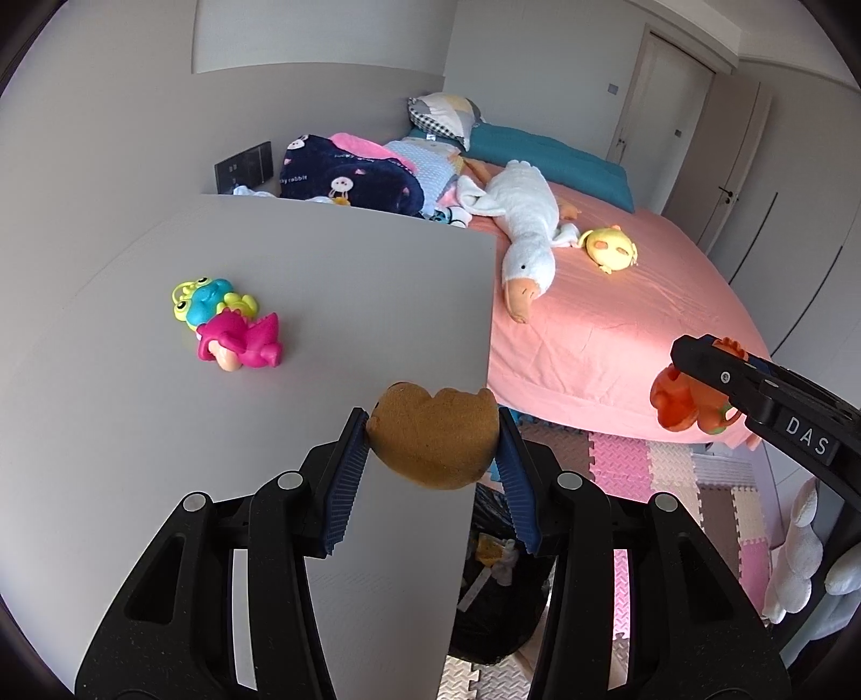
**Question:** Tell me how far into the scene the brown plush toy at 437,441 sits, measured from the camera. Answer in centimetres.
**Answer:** 10.1 cm

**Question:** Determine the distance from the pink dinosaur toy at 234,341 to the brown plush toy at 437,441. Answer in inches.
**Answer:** 6.4 in

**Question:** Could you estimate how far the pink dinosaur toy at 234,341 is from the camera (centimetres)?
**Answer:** 19.1 cm

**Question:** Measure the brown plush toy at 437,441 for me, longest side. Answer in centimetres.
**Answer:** 4.4 cm

